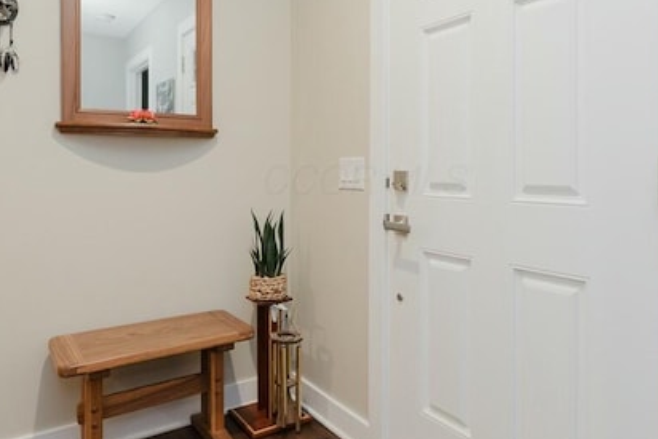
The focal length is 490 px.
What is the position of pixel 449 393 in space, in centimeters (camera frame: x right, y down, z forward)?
(42, 59, 169)

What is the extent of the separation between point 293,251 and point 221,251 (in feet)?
1.21

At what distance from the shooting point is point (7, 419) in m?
2.07

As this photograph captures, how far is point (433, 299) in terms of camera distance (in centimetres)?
173

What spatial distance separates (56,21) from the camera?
2.00 metres

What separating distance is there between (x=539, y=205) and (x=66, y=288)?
1.88m

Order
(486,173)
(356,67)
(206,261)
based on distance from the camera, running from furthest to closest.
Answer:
1. (206,261)
2. (356,67)
3. (486,173)

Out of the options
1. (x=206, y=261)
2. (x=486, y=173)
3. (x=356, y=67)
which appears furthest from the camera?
(x=206, y=261)

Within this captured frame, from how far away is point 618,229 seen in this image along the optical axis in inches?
45.2

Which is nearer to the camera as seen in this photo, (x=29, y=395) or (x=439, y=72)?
(x=439, y=72)

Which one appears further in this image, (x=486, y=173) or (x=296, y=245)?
(x=296, y=245)

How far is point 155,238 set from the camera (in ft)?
7.54

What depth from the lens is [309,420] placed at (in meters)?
2.36

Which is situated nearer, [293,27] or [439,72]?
[439,72]

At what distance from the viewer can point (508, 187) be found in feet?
4.67

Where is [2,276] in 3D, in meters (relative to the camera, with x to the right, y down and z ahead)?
(-1.26, 0.21, 2.02)

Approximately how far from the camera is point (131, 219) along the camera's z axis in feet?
7.36

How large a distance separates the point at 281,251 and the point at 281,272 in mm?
170

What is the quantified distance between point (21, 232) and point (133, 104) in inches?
26.3

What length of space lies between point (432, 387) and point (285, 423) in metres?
0.83

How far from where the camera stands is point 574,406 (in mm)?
1303

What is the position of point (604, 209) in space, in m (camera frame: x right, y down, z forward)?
(0.69, -0.02, 1.17)

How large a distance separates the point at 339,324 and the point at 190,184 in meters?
0.96
